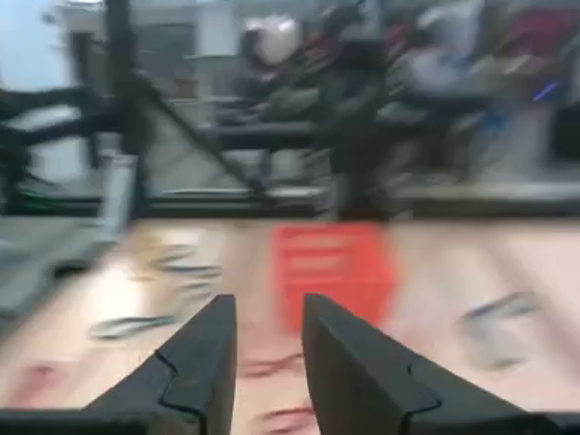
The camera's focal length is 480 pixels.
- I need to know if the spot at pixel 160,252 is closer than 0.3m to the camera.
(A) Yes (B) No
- (B)
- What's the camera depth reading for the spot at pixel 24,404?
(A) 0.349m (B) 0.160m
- (A)
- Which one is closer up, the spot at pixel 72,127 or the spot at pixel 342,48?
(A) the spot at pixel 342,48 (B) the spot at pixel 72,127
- (A)
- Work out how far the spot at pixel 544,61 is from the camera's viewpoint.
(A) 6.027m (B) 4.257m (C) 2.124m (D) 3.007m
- (D)
